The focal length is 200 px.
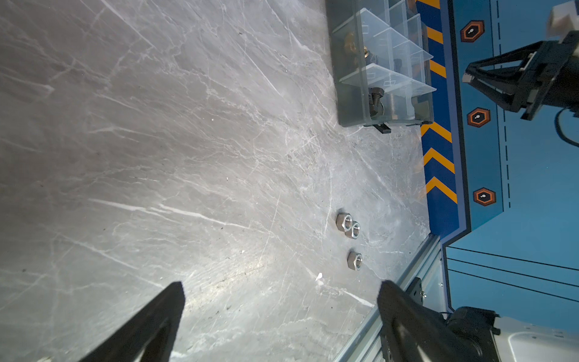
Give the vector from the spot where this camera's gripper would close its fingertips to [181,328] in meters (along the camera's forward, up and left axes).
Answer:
(0.067, -0.063, 0.081)

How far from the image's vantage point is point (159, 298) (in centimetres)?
7.9

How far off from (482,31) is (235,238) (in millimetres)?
721

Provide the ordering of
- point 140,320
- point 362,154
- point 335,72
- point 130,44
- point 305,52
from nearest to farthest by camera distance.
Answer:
point 140,320
point 130,44
point 305,52
point 335,72
point 362,154

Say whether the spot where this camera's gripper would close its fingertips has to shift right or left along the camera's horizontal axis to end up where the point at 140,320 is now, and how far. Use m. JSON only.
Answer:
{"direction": "left", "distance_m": 0.049}

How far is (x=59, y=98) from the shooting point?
123 millimetres

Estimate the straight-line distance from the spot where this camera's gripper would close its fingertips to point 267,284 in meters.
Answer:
0.13

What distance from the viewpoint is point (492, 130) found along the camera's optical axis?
50.9 cm

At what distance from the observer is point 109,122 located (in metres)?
0.14

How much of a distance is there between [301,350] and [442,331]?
23.3cm

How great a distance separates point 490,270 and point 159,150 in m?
0.82

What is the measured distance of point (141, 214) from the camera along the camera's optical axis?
148 mm

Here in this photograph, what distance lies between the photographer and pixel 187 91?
6.68 inches

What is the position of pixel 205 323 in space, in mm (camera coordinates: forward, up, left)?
(174, -117, 67)

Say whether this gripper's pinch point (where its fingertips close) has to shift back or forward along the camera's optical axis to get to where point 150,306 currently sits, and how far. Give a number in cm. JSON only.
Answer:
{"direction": "back", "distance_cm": 1.9}

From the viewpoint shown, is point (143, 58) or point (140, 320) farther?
point (143, 58)

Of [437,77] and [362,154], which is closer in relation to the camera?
[362,154]

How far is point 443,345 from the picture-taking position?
6.4 cm

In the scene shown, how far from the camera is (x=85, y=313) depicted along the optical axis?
0.13m

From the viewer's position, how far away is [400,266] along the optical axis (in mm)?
435

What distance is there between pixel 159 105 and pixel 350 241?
0.964 feet

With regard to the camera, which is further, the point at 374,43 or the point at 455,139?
the point at 455,139

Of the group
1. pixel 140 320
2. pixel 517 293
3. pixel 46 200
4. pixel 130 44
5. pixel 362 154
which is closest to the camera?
pixel 140 320

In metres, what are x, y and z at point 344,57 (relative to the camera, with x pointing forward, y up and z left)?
(0.285, 0.159, -0.087)

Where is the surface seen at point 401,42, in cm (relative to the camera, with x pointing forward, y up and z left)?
(33.3, 20.9, -19.6)

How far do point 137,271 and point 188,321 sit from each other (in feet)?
0.19

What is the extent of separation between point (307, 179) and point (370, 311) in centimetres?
26.4
